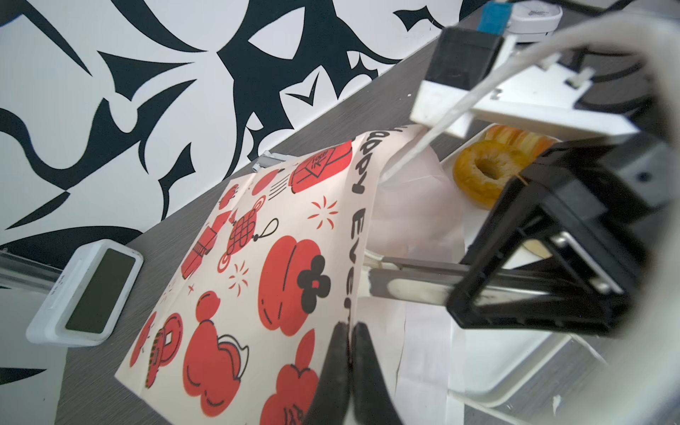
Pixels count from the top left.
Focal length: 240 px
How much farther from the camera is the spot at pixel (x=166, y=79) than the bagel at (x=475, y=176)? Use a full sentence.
Subtracting the depth of the bagel at (x=475, y=176) from that of the spot at pixel (x=166, y=79) gives 8.3 cm.

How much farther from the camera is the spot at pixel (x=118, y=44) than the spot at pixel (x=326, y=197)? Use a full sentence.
Subtracting the depth of the spot at pixel (x=326, y=197) from that of the spot at pixel (x=118, y=44) gives 17.8 cm.

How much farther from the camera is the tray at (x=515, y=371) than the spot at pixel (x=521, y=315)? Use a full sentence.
Subtracting the depth of the spot at pixel (x=521, y=315) from that of the tray at (x=515, y=371) gives 10.4 cm.

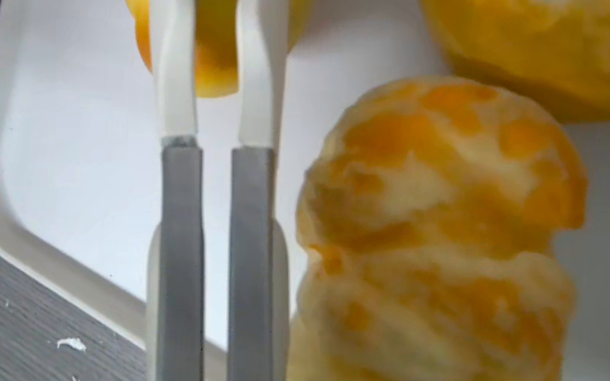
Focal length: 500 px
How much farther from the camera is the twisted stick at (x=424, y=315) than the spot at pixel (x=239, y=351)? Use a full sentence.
Subtracting the depth of the spot at pixel (x=239, y=351) from that of the twisted stick at (x=424, y=315) gives 2.7 cm.

